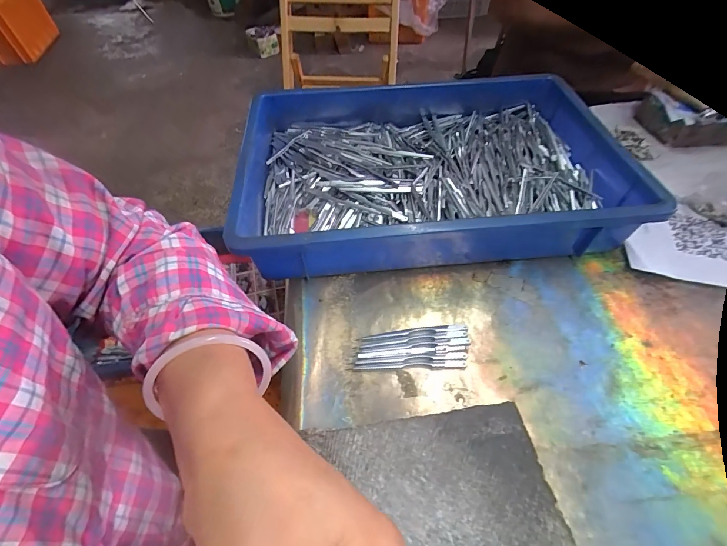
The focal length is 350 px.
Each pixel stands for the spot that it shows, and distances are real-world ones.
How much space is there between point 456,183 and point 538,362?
22.0cm

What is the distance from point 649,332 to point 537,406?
0.142 meters

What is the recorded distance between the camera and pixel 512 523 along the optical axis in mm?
203

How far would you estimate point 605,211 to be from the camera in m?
0.328

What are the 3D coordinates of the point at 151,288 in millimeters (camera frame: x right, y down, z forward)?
(-135, 10, 221)

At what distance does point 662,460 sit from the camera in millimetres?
268

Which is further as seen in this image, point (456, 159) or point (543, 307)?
point (456, 159)

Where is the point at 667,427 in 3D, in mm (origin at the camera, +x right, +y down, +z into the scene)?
(249, 126, 283)

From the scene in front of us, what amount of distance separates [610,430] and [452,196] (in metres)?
0.269

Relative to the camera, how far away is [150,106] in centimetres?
166.6

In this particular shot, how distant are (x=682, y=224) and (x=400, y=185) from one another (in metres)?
0.338

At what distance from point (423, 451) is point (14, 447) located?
0.211 m

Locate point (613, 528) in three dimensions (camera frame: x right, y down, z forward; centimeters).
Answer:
(17.6, 18.0, 24.4)

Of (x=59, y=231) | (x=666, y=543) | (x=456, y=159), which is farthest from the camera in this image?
(x=456, y=159)

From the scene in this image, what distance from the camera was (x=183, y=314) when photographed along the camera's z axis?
0.669 feet

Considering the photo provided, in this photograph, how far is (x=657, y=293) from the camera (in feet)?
1.182

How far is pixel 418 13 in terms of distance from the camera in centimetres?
164.7

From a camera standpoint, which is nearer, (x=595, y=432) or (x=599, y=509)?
(x=599, y=509)

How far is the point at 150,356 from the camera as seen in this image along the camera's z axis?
0.634 feet

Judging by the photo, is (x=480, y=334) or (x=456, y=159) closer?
(x=480, y=334)

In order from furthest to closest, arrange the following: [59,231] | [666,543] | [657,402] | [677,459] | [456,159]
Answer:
1. [456,159]
2. [657,402]
3. [677,459]
4. [666,543]
5. [59,231]

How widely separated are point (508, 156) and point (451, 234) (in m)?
0.179

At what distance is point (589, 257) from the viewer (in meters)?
0.393
